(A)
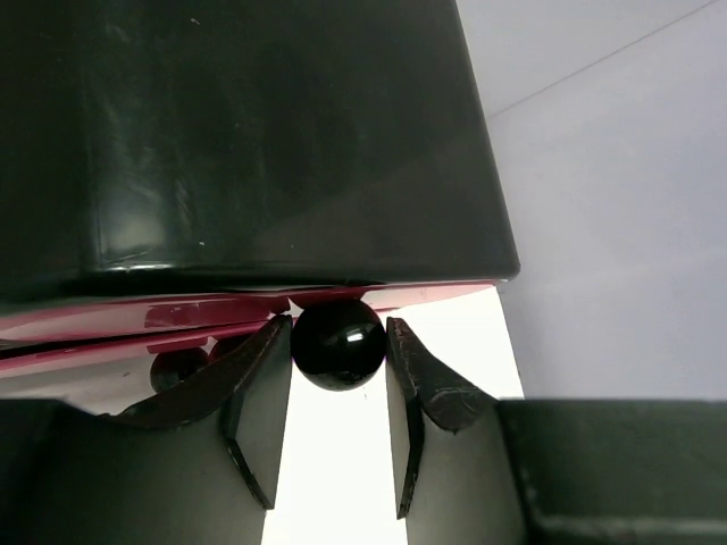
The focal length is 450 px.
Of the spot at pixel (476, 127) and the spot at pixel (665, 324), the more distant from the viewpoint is the spot at pixel (665, 324).
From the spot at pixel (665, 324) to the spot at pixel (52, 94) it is 56.8 cm.
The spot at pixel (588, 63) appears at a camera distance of 50.9 cm.
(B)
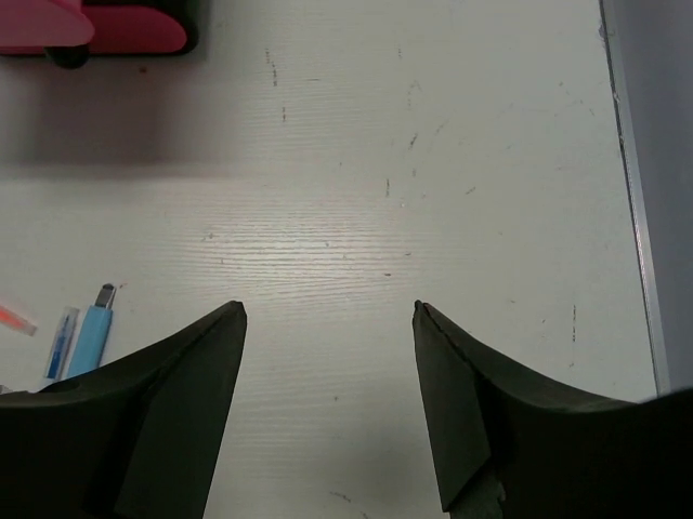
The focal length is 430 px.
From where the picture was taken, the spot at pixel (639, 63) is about 35.0 cm away.
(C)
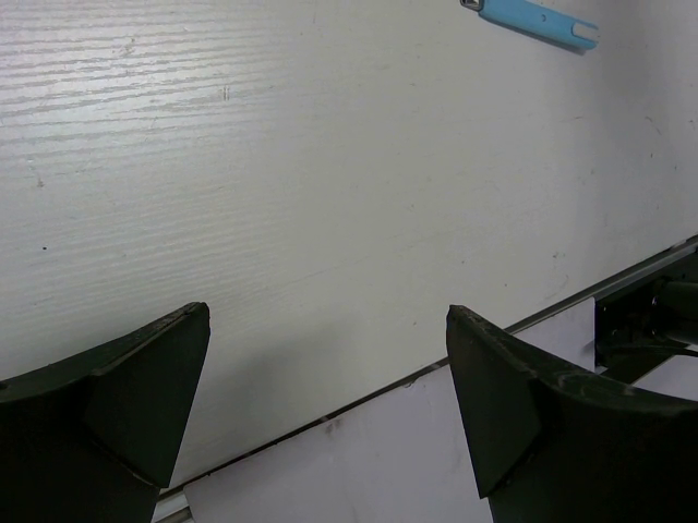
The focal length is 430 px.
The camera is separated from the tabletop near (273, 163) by 24.1 cm.
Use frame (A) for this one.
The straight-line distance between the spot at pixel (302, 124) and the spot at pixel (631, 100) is 52.2 cm.
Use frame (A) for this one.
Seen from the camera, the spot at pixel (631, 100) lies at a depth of 49.2 cm.
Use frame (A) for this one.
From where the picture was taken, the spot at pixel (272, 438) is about 11.4 cm away.
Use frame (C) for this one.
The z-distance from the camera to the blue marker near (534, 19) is 31.4 cm.
